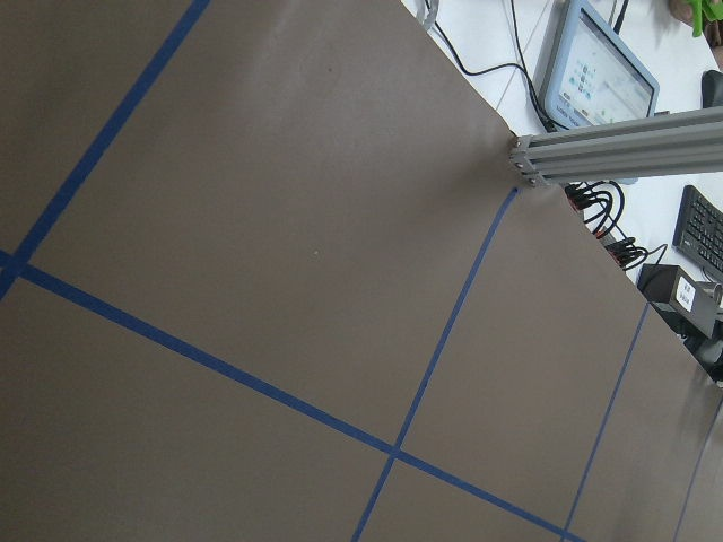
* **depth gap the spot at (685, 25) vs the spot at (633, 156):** 21.8 inches
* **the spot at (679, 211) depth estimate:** 44.7 inches
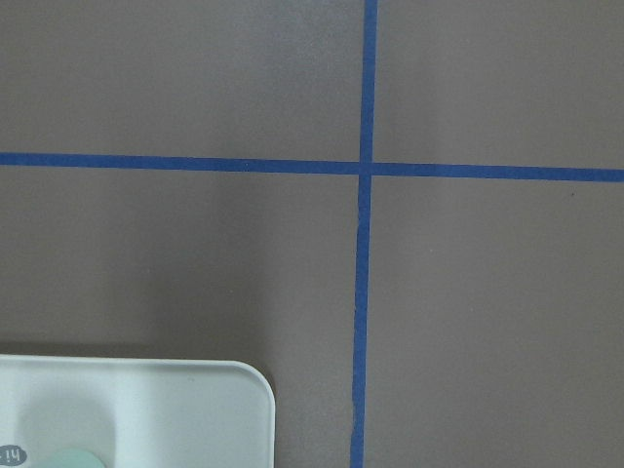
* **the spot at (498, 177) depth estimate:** 13.8 inches
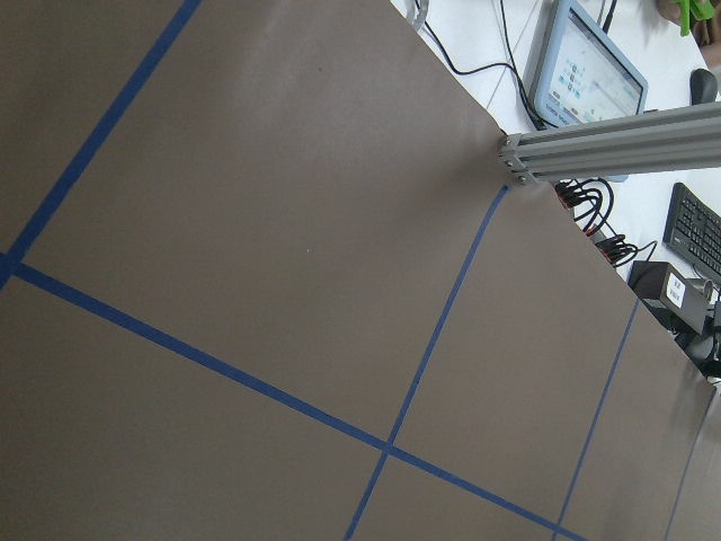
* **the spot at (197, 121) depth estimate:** 17.0 inches
